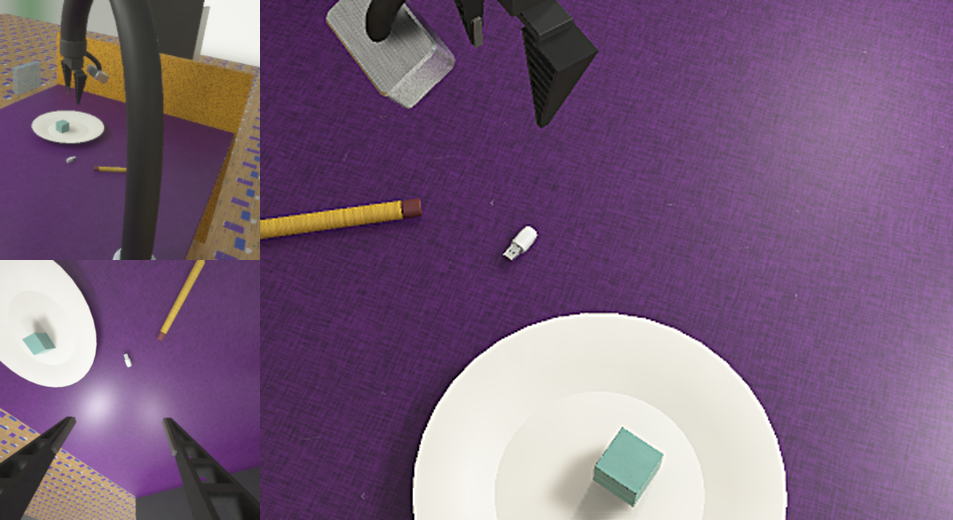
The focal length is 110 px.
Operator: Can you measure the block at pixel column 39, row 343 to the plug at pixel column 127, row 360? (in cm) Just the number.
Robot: 18.5
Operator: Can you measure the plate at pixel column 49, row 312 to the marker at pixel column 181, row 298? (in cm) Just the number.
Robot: 26.1
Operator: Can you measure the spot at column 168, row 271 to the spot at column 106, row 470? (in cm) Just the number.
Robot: 68.1
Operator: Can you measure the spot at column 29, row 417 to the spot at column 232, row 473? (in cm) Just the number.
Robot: 84.1
